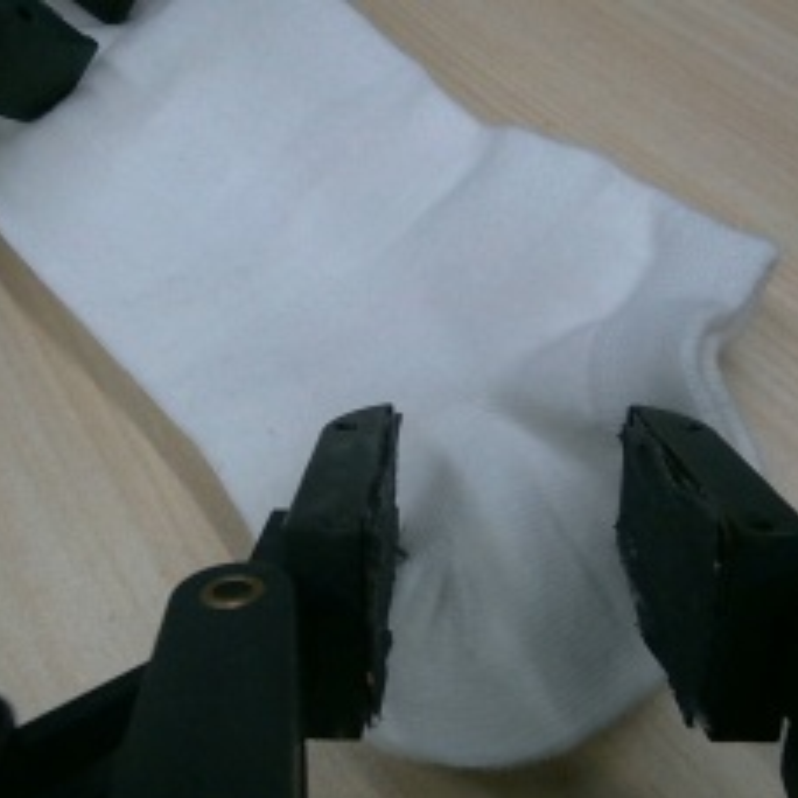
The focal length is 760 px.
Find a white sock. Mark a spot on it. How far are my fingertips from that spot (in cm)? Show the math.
Where the fingertips would meet: pixel (503, 463), depth: about 11.2 cm
White sock: pixel (327, 253), depth: about 13.2 cm
Ahead = object depth - fingertip depth = 13.2 - 11.2 = 2.0 cm
Right of the fingertips: about -2.9 cm
Down from the fingertips: about -3.5 cm
Distance = sqrt(ahead^2 + right^2 + down^2) = sqrt(2.0^2 + (-2.9)^2 + (-3.5)^2) = 5.0 cm
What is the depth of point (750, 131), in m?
0.151
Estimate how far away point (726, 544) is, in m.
0.067
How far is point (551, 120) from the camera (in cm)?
15.5
